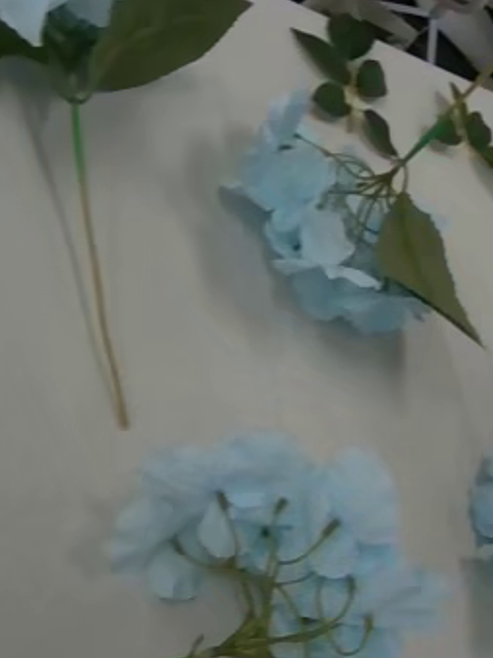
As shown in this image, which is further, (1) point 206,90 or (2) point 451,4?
(2) point 451,4

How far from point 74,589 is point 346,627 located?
12.1 cm

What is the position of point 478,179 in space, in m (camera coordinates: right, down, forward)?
(0.209, -0.135, 0.678)

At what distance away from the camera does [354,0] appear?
6.431 ft

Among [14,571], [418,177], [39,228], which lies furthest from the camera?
[418,177]

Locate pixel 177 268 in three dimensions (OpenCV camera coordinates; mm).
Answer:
(-38, -34, 445)

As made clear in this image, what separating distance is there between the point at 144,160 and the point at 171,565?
0.787 ft

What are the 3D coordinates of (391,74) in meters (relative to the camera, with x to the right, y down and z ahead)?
(0.127, -0.223, 0.669)

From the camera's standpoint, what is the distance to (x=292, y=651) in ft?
1.13

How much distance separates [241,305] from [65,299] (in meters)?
0.11

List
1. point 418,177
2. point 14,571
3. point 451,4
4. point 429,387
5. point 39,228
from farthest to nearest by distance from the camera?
1. point 451,4
2. point 418,177
3. point 429,387
4. point 39,228
5. point 14,571

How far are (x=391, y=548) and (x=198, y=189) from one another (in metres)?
0.25

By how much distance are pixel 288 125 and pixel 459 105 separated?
1.003ft

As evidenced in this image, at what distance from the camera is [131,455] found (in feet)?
1.24

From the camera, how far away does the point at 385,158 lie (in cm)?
60.9

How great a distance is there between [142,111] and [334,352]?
0.628 feet

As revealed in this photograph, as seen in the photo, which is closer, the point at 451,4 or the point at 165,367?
the point at 165,367

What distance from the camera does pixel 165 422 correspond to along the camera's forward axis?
1.302 feet

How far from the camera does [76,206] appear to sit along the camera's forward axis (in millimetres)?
427

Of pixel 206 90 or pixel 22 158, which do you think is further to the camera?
pixel 206 90

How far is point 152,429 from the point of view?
390 millimetres

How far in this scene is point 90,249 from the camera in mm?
419

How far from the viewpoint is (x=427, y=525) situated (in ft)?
1.52
